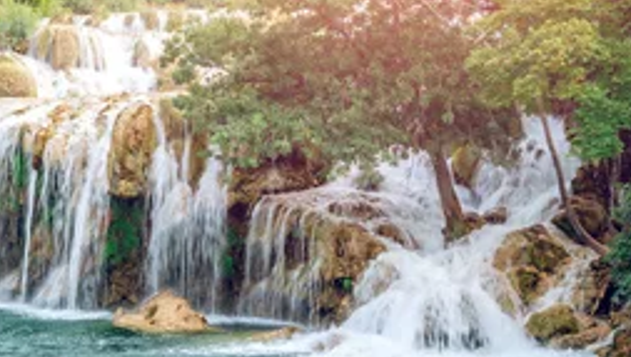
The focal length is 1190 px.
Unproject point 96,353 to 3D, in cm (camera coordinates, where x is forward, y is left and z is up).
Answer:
(2479, 465, -371)

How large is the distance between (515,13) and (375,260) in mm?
7088

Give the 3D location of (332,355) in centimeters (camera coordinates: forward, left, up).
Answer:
(2459, -35, -365)

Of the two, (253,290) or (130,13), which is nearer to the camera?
(253,290)

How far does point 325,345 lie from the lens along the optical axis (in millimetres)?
25361

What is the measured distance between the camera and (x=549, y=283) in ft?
85.6

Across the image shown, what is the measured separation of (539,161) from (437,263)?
5165 millimetres

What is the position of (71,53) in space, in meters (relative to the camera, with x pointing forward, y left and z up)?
(46.44, 9.66, 4.96)

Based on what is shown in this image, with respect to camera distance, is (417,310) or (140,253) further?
(140,253)

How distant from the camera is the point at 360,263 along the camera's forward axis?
91.6ft

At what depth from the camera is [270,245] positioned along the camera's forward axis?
29.7m

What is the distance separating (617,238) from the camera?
2322 cm

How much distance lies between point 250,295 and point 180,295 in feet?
6.52

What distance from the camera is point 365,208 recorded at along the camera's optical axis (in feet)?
99.2

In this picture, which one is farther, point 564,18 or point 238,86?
point 238,86

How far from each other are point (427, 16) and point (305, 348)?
837cm

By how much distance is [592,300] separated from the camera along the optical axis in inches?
1012

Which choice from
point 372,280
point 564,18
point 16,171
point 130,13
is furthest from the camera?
point 130,13

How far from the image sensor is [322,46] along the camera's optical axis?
94.7 ft

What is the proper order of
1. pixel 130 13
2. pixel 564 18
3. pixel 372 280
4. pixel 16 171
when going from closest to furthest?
pixel 564 18
pixel 372 280
pixel 16 171
pixel 130 13

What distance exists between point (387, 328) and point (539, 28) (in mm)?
7664

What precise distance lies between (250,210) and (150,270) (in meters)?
3.26

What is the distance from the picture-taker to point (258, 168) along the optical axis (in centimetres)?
3116
